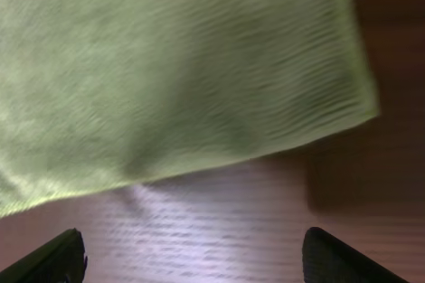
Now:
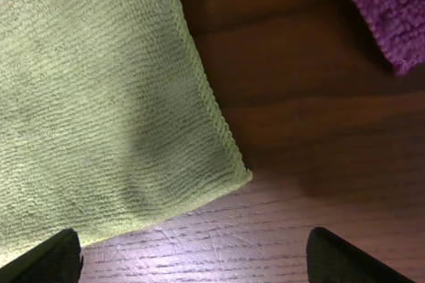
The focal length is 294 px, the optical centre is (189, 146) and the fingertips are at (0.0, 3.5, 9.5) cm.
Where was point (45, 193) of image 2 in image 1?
[115, 115]
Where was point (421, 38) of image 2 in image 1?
out of view
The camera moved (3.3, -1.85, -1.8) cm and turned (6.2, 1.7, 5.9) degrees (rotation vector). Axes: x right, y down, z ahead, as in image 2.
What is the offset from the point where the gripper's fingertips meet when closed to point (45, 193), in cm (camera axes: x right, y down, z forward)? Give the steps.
Same point in image 1: (115, 115)
Lens distortion: small
With the camera's turn undone = (115, 115) rotated by (-6.2, -1.7, -5.9) degrees = (105, 155)
Disparity in x = 105 - 45 = 60 px
Pixels from centre = 105 - 189 = -84 px
Depth = (focal length * move right - pixels from centre * move ahead) / disparity = (294 * 3.3 - (-84) * (-1.8)) / 60 = (970.2 - 151.2) / 60 = 819 / 60 = 13.7 cm
Right of the camera = (x - centre x) * depth / focal length = (45 - 189) * 13.7 / 294 = -6.7 cm
Down from the camera = (y - centre y) * depth / focal length = (193 - 146) * 13.7 / 294 = 2.2 cm
From the fingertips = (right, down, depth) - fingertips = (-6.7, 2.2, 13.7) - (0.0, 3.5, 9.5) = (-6.7, -1.3, 4.2) cm
Would the fingertips close on that exact spot? no
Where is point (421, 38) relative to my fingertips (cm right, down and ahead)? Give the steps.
Same point in image 1: out of view, so can't triangulate
Depth by eye ~ 8.7 cm
Right of the camera = (x - centre x) * depth / focal length = (421 - 189) * 8.7 / 294 = 6.9 cm
Down from the camera = (y - centre y) * depth / focal length = (38 - 146) * 8.7 / 294 = -3.2 cm
From the fingertips = (right, down, depth) - fingertips = (6.9, -3.2, 8.7) - (0.0, 3.5, 9.5) = (6.9, -6.7, -0.8) cm
Would the fingertips close on that exact spot? no
